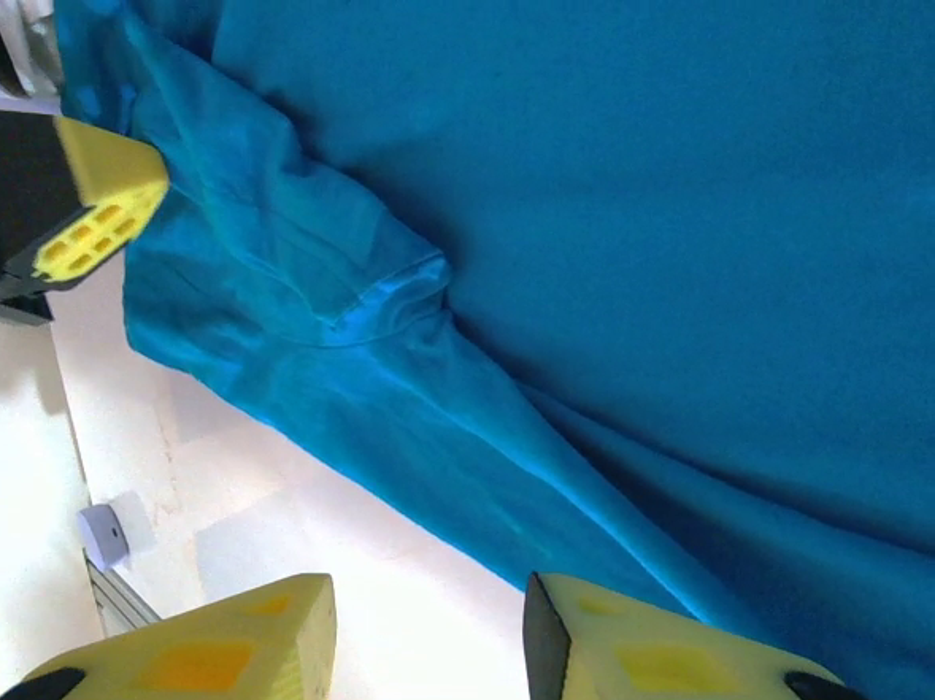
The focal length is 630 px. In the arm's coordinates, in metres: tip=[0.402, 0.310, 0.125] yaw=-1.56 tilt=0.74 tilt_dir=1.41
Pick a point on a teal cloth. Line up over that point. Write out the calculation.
Teal cloth: pixel (619, 342)
Where the gripper would land: (692, 408)
Gap right in the picture ≈ -0.022 m
Gap up in the picture ≈ 0.014 m
Picture right, in the arm's axes = (cos(yaw), sin(yaw)) = (cos(-1.56), sin(-1.56)) = (0.011, -1.000)
Picture up, in the arm's axes = (-sin(yaw), cos(yaw)) = (1.000, 0.011)
Move = gap right × picture right + gap up × picture up = -0.022 × (0.011, -1.000) + 0.014 × (1.000, 0.011) = (0.014, 0.022) m
Goal = tip + move = (0.402, 0.310) + (0.014, 0.022) = (0.416, 0.332) m
Distance to move = √(0.014² + 0.022²) = 0.026 m
Lined up before the move (within 0.02 m)? 0.026 ≥ 0.02, so no
